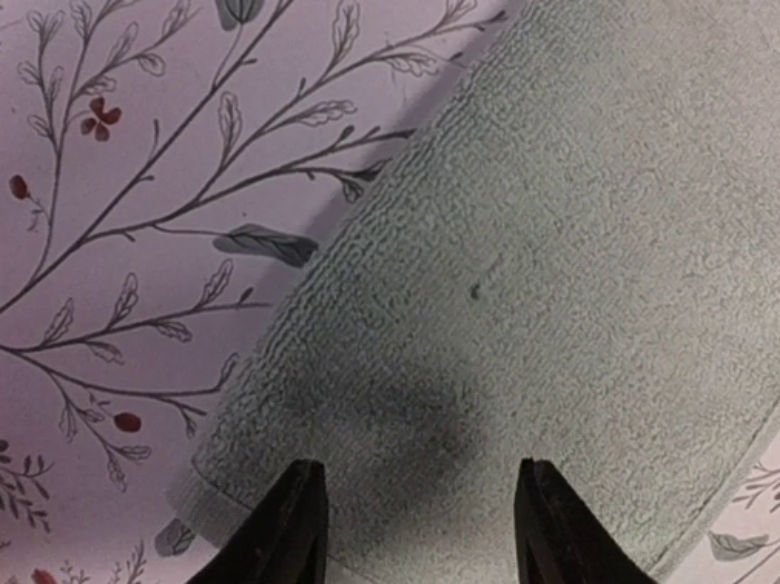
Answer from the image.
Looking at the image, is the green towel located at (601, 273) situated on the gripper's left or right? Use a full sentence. The green towel located at (601, 273) is positioned to the gripper's right.
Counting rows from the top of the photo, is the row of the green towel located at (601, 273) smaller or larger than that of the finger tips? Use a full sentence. The row number is smaller for the green towel located at (601, 273).
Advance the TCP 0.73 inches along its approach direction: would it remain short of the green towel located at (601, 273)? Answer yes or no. yes
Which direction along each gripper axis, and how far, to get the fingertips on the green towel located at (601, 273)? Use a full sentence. Move the gripper 1.7 inches right, 0.9 inches up and 1.6 inches forward.
